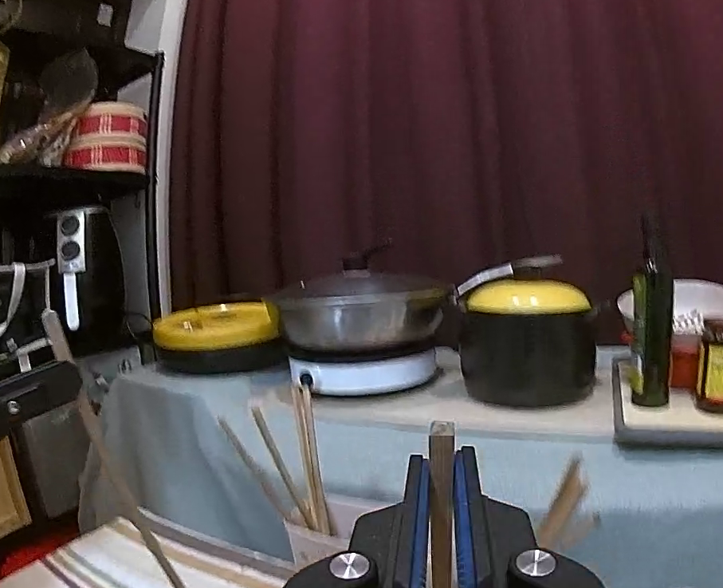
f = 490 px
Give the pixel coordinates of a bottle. (651, 321)
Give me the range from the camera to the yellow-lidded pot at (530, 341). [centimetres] Maybe 63.8 cm.
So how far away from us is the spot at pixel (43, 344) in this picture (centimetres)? 83.8 cm or so.
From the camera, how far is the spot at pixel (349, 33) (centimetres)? Estimated at 114.5 cm.
